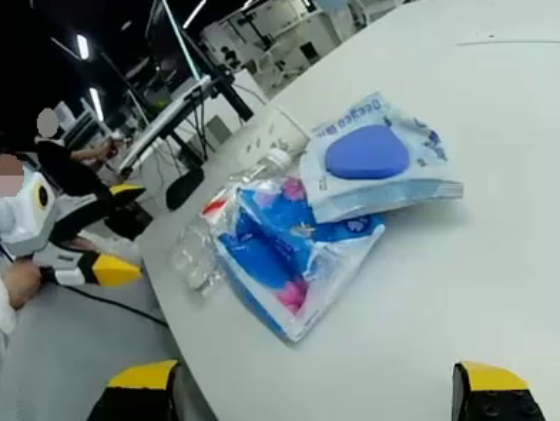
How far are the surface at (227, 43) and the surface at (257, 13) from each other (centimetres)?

76.0 cm.

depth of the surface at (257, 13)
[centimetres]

451.8 cm.

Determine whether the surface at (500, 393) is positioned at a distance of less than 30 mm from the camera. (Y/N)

N.

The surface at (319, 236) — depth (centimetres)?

21.7 cm.

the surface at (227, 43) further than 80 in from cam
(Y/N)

Y.

